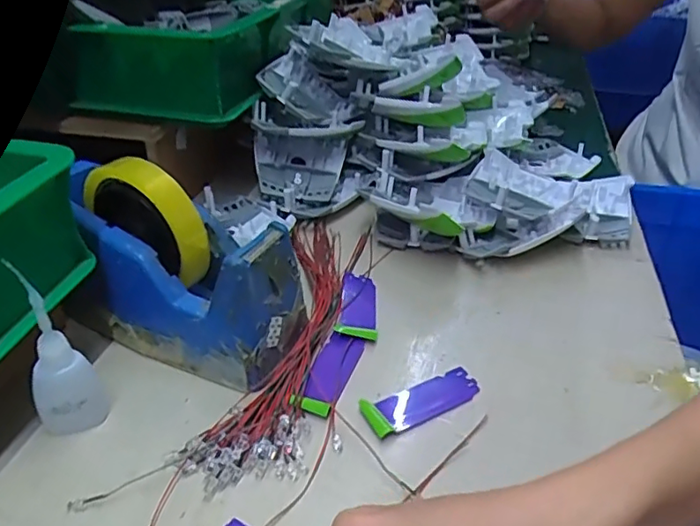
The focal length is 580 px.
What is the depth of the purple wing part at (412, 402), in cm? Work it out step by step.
Edge pixels: (365, 420), (477, 383)
Real span ≈ 7.4 cm
Apparent span = √((477 − 365)² + (420 − 383)²) = 118 px
Depth = focal length × real span / apparent span = 580 × 7.4 / 118 = 36.4 cm
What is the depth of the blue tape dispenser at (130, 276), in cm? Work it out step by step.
Edge pixels: (77, 228), (303, 299)
Real span ≈ 16.2 cm
Apparent span = √((303 − 77)² + (299 − 228)²) = 237 px
Depth = focal length × real span / apparent span = 580 × 16.2 / 237 = 39.6 cm
